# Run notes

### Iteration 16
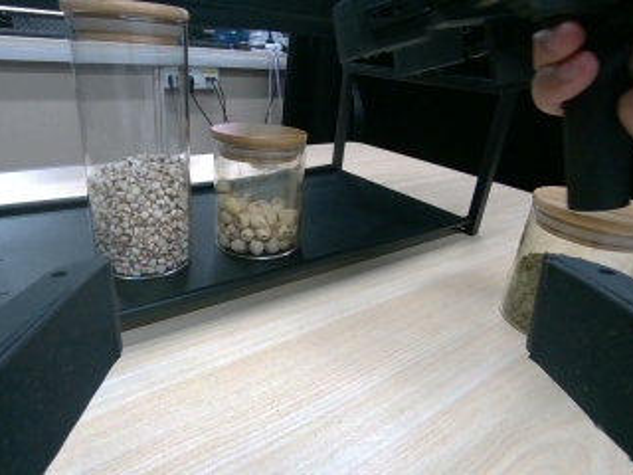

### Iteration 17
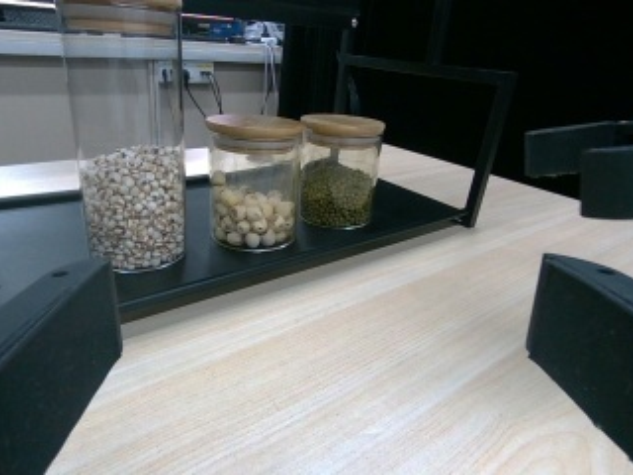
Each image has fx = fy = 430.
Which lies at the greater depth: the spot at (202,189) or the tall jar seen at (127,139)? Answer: the spot at (202,189)
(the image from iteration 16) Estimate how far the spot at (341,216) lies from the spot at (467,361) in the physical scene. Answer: 0.218 m
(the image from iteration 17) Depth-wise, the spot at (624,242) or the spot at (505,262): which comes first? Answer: the spot at (505,262)
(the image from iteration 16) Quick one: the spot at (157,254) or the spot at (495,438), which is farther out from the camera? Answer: the spot at (157,254)
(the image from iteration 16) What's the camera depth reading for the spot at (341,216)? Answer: 0.437 m
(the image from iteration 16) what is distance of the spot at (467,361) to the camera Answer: 0.249 m
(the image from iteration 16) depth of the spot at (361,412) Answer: 0.203 m
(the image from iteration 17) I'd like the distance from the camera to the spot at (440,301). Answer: 0.298 m
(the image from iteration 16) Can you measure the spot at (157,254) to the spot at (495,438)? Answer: 0.214 m
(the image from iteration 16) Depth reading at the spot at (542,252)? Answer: 0.261 m
